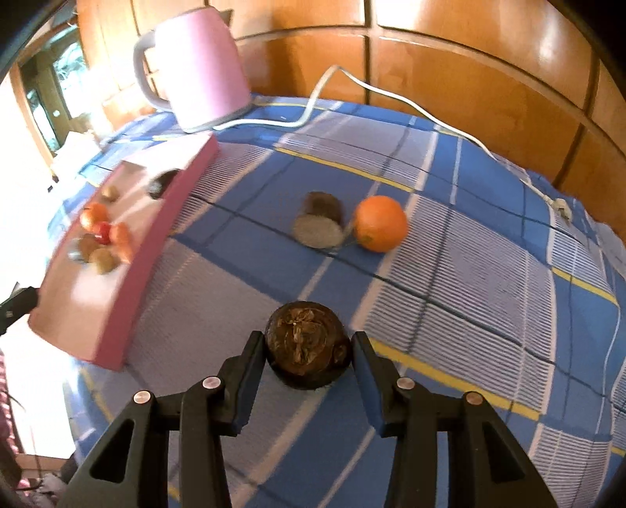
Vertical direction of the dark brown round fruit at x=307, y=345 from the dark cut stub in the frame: down
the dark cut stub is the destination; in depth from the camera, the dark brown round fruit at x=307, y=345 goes farther
